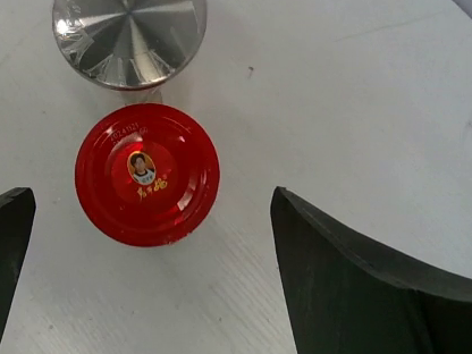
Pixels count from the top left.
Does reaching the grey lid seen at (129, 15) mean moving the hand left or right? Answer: left
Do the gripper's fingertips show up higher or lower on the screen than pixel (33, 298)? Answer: higher
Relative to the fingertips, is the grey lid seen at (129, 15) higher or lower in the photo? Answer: higher
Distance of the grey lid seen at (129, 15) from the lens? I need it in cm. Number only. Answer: 19.4
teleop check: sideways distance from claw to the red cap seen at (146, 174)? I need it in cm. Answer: 0.5 to the left
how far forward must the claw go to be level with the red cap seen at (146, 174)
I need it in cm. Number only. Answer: 3.6
